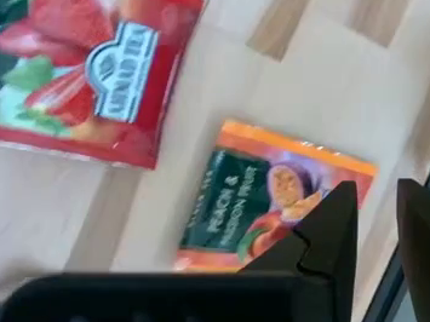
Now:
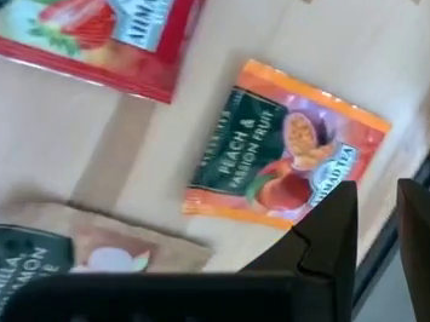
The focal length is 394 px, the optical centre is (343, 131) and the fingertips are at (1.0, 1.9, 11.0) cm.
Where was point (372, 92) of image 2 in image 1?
[355, 139]
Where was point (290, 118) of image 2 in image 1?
[273, 171]
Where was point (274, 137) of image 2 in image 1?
[260, 191]
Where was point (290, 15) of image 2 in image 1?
[263, 74]
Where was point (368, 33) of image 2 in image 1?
[343, 82]
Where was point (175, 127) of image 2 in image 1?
[161, 192]
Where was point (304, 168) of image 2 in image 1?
[293, 219]
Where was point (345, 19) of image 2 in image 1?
[318, 72]
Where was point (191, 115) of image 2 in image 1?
[176, 179]
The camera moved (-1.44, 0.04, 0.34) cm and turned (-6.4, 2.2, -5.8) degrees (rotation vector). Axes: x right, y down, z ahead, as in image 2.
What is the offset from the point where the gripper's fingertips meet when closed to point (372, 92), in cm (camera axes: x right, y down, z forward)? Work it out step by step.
Match in image 1: (355, 139)
Lens distortion: small
Without the rotation = (355, 139) rotated by (6.4, -2.2, 5.8) degrees = (341, 95)
Parallax in x = 341 - 372 = -31 px
Pixels from centre = 341 - 343 = -2 px
Depth = (focal length * move right - pixels from centre * move ahead) / parallax = (394 * (-1.44) - (-2) * 0.34) / (-31) = (-567.36 - (-0.68)) / (-31) = -566.68 / (-31) = 18.3 cm
Right of the camera = (x - centre x) * depth / focal length = (372 - 343) * 18.3 / 394 = 1.3 cm
Down from the camera = (y - centre y) * depth / focal length = (92 - 131) * 18.3 / 394 = -1.8 cm
From the fingertips = (right, down, depth) - fingertips = (1.3, -1.8, 18.3) - (1.0, 1.9, 11.0) = (0.3, -3.7, 7.3) cm
Would the fingertips close on that exact spot? no
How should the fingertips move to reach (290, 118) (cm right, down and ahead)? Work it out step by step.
Match in image 1: (273, 171)
Lens distortion: small
Without the rotation = (273, 171) rotated by (6.4, -2.2, 5.8) degrees = (256, 119)
Parallax in x = 256 - 290 = -34 px
Pixels from centre = 256 - 343 = -87 px
Depth = (focal length * move right - pixels from centre * move ahead) / parallax = (394 * (-1.44) - (-87) * 0.34) / (-34) = (-567.36 - (-29.58)) / (-34) = -537.78 / (-34) = 15.8 cm
Right of the camera = (x - centre x) * depth / focal length = (290 - 343) * 15.8 / 394 = -2.1 cm
Down from the camera = (y - centre y) * depth / focal length = (118 - 131) * 15.8 / 394 = -0.5 cm
From the fingertips = (right, down, depth) - fingertips = (-2.1, -0.5, 15.8) - (1.0, 1.9, 11.0) = (-3.1, -2.4, 4.8) cm
Would the fingertips close on that exact spot? no
